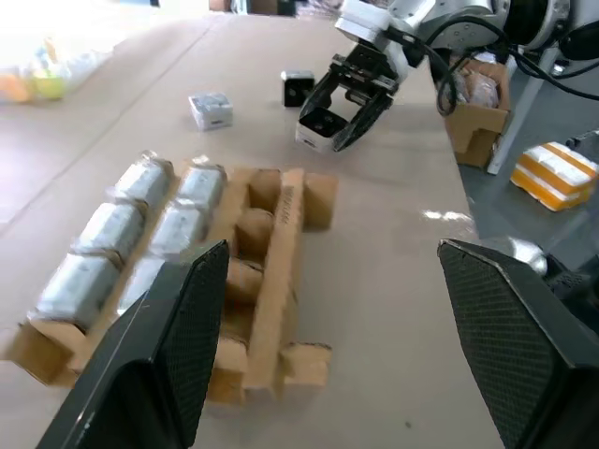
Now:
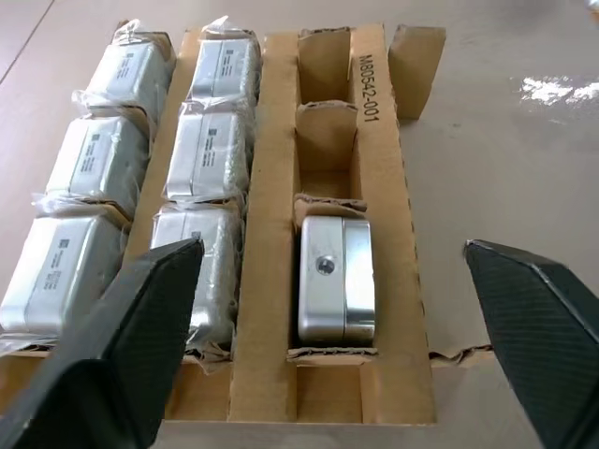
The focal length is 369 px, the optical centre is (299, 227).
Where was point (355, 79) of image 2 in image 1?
[280, 199]
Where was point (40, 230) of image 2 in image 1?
[71, 260]
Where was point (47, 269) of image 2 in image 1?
[72, 281]
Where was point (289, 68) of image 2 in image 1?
[242, 189]
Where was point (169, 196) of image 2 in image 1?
[150, 251]
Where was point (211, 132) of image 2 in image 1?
[182, 219]
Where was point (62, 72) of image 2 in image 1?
[99, 175]
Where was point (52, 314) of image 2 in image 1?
[70, 306]
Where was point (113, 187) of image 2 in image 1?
[119, 244]
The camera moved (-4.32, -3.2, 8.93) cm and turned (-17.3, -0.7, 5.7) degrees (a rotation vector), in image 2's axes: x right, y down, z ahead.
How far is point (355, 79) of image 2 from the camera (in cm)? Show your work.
Match in image 1: (280, 199)
Lens distortion: small
With the camera's turn undone = (280, 199) rotated by (17.3, 0.7, -5.7) degrees = (275, 83)
Shift in x = 275 − 355 = -80 px
Pixels from centre = 275 − 299 = -24 px
Depth = (focal length × move right − pixels from centre × move ahead) ÷ shift = (369 × (-4.32) − (-24) × 8.93) ÷ (-80) = (-1594.08 − (-214.32)) ÷ (-80) = -1379.76 ÷ (-80) = 17.2 cm
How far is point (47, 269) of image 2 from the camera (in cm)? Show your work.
Match in image 1: (72, 281)
Lens distortion: small
With the camera's turn undone = (72, 281) rotated by (17.3, 0.7, -5.7) degrees = (81, 191)
Shift in y = 191 − 269 = -78 px
Pixels from centre = 191 − 227 = -36 px
Depth = (focal length × move down − pixels from centre × move ahead) ÷ shift = (369 × (-3.2) − (-36) × 8.93) ÷ (-78) = (-1180.8 − (-321.48)) ÷ (-78) = -859.32 ÷ (-78) = 11.0 cm
